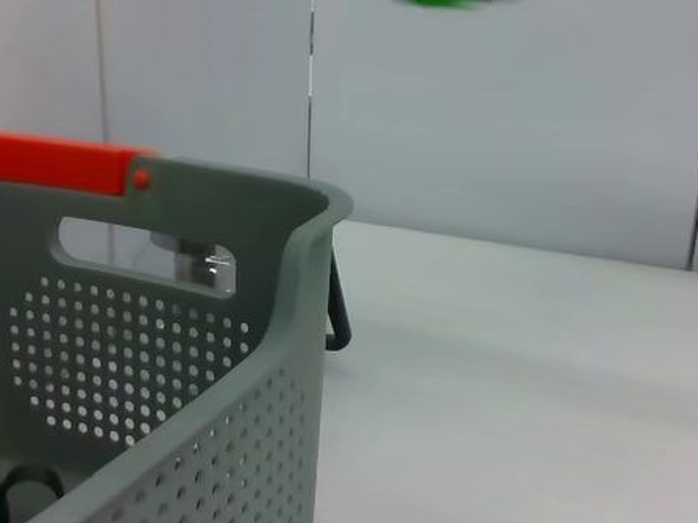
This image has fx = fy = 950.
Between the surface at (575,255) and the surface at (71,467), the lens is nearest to the surface at (71,467).
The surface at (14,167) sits 47.1 centimetres from the camera.
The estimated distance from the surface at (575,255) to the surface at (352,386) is 35.4 centimetres.
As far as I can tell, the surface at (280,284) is 34.0 centimetres from the camera.
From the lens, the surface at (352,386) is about 63.8 centimetres away.
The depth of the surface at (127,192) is 45.3 centimetres.
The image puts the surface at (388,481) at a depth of 53.4 centimetres.
